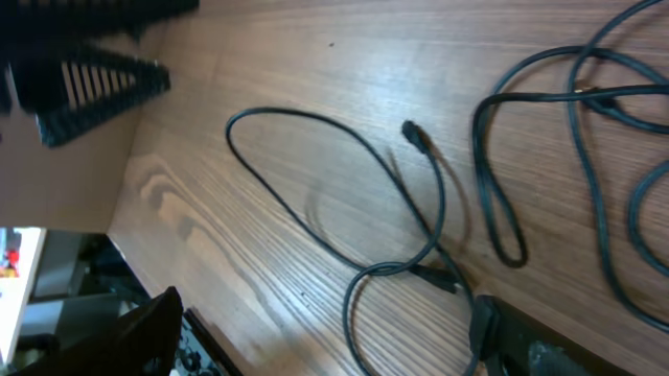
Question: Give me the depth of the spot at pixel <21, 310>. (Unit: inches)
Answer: About 65.8 inches from the camera.

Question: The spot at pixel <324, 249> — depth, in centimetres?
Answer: I'd say 38.6 centimetres.

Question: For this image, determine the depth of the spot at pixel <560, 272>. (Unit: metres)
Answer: I'd say 0.247 metres.

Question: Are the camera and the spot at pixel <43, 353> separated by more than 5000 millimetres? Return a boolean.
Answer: false

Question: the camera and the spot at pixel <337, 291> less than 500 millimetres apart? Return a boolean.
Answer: true

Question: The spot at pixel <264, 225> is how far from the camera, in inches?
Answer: Depth: 17.8 inches.

